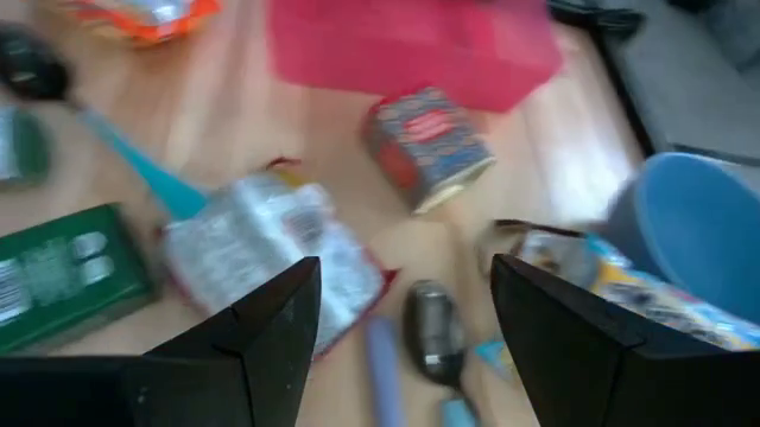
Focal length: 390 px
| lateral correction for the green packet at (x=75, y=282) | left |
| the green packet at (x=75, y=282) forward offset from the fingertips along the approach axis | 7 centimetres |
